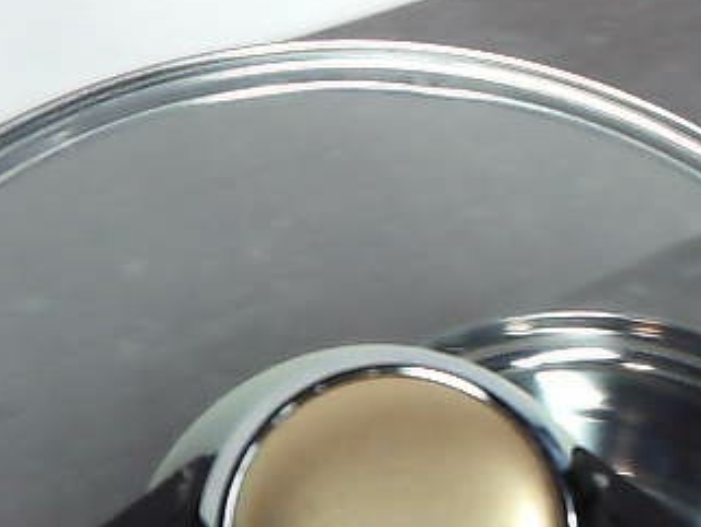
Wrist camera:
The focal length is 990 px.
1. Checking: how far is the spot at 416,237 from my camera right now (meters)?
About 0.622m.
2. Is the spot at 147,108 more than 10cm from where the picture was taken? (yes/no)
Yes
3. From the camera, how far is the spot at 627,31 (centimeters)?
Close to 78.3cm.
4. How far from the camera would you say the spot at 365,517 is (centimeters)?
Somewhere near 10.3cm.
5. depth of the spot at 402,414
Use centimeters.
Somewhere near 10.8cm.
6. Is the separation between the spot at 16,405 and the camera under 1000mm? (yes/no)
Yes
